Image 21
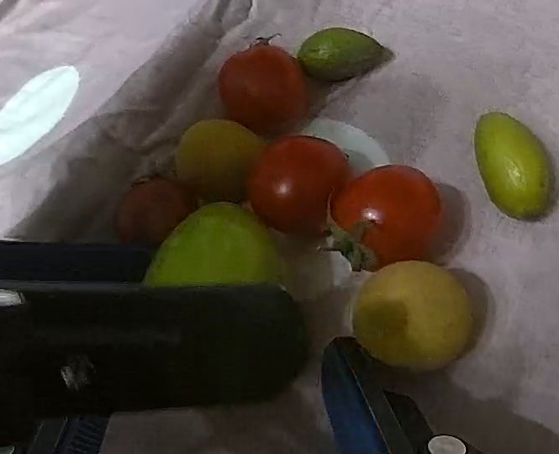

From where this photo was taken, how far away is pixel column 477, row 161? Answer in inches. 5.2 inches
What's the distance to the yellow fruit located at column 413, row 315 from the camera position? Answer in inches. 4.3 inches
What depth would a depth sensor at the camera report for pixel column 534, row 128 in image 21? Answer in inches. 5.5 inches
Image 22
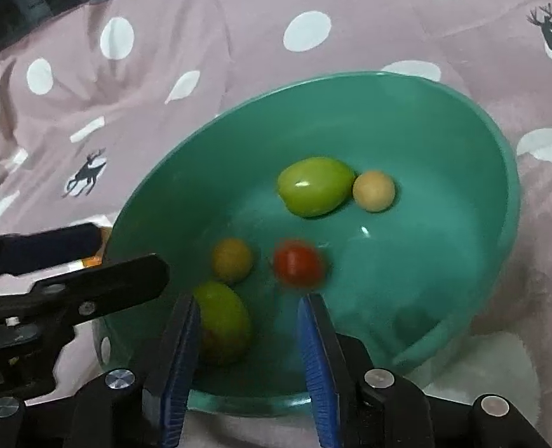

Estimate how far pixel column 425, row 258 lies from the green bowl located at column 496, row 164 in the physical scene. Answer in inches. 3.1 inches
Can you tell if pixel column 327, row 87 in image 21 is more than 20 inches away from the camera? no
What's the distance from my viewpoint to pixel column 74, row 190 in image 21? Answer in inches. 6.4 inches
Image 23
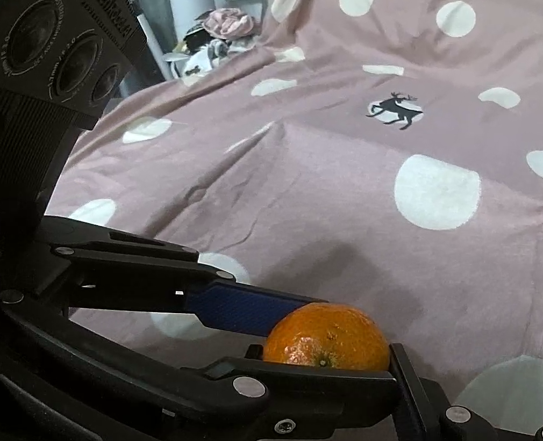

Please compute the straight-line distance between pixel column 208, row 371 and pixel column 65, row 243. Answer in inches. 2.9 inches
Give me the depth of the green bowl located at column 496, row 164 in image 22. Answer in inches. 5.9 inches
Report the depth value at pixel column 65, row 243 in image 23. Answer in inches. 4.0 inches
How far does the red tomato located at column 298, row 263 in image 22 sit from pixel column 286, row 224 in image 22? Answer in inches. 2.3 inches
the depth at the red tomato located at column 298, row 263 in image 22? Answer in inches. 8.6 inches
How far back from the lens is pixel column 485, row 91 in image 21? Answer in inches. 6.0 inches
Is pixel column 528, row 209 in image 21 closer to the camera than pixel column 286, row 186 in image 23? yes
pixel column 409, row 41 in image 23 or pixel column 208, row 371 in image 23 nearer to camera pixel column 208, row 371 in image 23
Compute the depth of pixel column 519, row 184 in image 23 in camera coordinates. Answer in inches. 9.8 inches
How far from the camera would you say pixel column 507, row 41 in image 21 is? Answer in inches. 6.2 inches
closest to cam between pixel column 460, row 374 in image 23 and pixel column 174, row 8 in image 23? pixel column 460, row 374 in image 23
